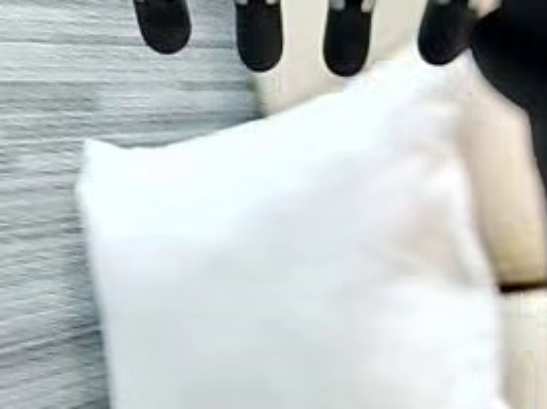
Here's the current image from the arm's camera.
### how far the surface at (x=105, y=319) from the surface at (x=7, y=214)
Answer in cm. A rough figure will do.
About 13 cm

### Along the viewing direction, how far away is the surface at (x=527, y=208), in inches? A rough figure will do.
About 18 in

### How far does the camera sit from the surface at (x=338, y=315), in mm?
About 468 mm

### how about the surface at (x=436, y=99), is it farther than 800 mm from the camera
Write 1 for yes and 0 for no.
0

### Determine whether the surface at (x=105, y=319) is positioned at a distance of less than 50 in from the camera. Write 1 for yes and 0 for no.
1

